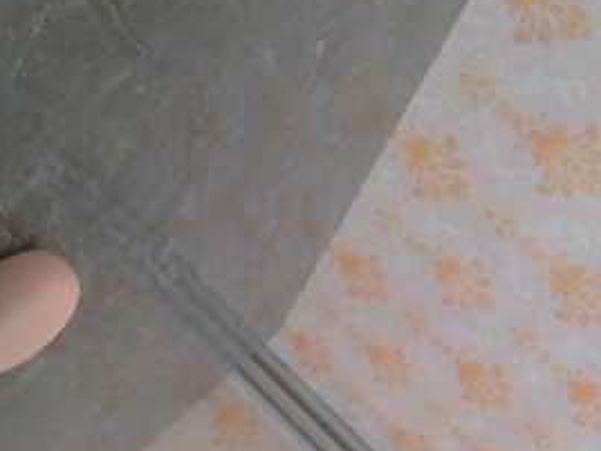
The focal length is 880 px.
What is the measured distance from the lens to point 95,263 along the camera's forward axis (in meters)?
0.350

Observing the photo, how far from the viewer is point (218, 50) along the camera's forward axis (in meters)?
0.302

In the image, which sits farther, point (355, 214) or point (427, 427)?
point (427, 427)

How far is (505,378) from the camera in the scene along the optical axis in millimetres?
656

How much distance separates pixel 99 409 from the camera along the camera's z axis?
52.6 cm

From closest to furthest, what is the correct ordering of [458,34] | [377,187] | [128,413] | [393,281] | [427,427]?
[458,34], [128,413], [377,187], [393,281], [427,427]

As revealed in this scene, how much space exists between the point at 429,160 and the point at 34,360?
1.016ft

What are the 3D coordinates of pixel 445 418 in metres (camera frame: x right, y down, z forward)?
(0.119, 0.160, 0.731)

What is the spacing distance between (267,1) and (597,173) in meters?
0.275

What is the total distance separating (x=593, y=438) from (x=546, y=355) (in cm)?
7.3

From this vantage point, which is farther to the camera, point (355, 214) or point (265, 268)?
point (355, 214)

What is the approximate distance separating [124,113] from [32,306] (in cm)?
6.9

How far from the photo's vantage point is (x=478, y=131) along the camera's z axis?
55.0cm

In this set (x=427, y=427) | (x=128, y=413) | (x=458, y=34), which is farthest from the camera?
(x=427, y=427)

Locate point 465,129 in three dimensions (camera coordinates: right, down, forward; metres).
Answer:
(0.100, -0.058, 0.556)

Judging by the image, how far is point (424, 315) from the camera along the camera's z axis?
679 mm

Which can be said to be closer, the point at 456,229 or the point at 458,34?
the point at 458,34

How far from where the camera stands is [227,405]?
33.32 inches

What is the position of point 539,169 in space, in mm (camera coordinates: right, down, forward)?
(140, -32, 536)

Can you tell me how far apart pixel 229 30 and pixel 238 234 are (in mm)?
200

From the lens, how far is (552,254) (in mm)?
564

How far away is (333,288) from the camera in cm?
73.8

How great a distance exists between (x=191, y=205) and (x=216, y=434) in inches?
19.06
